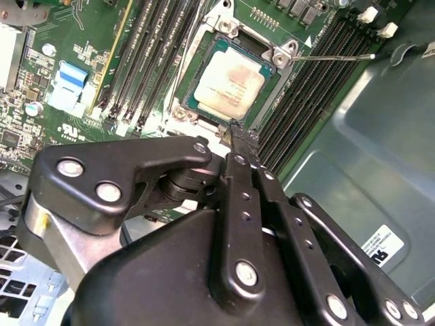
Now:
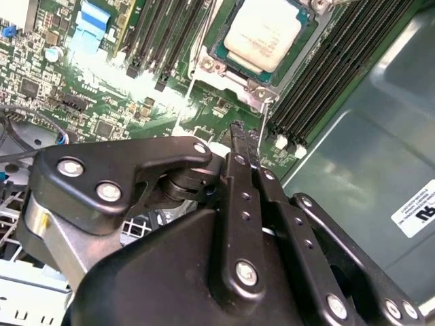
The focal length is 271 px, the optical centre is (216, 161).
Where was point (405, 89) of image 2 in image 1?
[361, 134]
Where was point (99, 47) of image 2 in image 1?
[77, 101]
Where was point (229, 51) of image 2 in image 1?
[199, 102]
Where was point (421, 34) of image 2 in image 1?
[374, 83]
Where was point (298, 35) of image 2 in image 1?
[263, 86]
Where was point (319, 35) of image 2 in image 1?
[282, 85]
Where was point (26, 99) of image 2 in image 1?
[7, 149]
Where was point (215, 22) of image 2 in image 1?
[186, 77]
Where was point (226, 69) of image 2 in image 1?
[198, 118]
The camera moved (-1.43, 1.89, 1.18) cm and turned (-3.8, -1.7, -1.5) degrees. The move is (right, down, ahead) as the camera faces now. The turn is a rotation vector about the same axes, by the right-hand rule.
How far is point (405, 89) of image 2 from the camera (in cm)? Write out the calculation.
Same point in image 1: (361, 134)
Lens distortion: small
Corrected for the turn = (361, 134) rotated by (3.8, 1.7, 1.5) degrees = (374, 119)
Parallax in x = 374 - 405 = -31 px
Pixels from centre = 374 - 216 = 158 px
Depth = (focal length * move right - pixels from centre * move ahead) / parallax = (271 * (-1.43) - 158 * 1.18) / (-31) = (-387.53 - 186.44) / (-31) = -573.97 / (-31) = 18.5 cm
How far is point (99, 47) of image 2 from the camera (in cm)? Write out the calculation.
Same point in image 1: (77, 101)
Lens distortion: small
Corrected for the turn = (77, 101) rotated by (3.8, 1.7, 1.5) degrees = (87, 79)
Parallax in y = 79 - 47 = 32 px
Pixels from centre = 79 - 161 = -82 px
Depth = (focal length * move down - pixels from centre * move ahead) / parallax = (271 * 1.89 - (-82) * 1.18) / 32 = (512.19 - (-96.76)) / 32 = 608.95 / 32 = 19.0 cm
